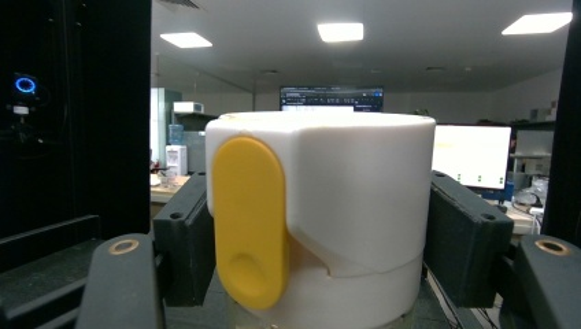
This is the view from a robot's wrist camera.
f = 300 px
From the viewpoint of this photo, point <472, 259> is 3 in away.
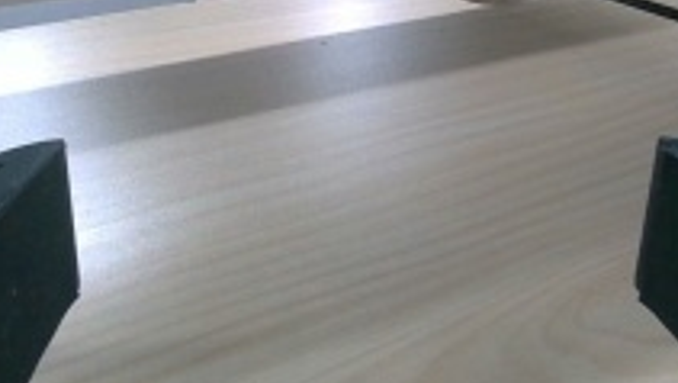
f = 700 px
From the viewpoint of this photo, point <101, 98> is 16 in away.
